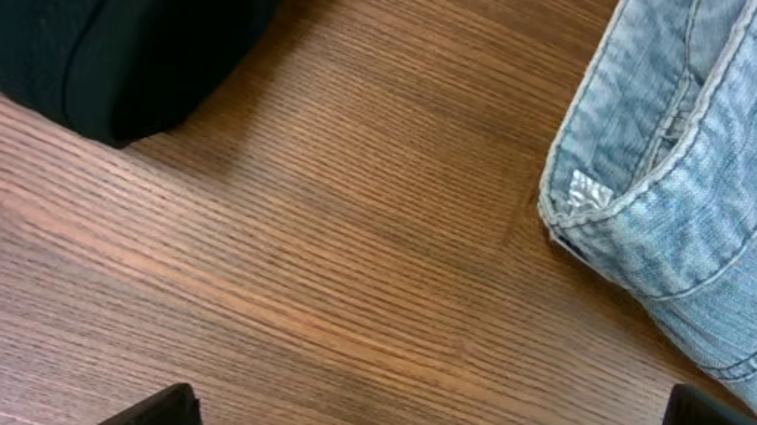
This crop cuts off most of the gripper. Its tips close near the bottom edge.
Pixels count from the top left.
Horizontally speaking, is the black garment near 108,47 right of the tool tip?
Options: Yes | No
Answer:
No
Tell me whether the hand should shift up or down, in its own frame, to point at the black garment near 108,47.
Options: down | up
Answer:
up
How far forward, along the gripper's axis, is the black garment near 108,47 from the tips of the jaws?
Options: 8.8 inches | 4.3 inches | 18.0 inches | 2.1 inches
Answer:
2.1 inches
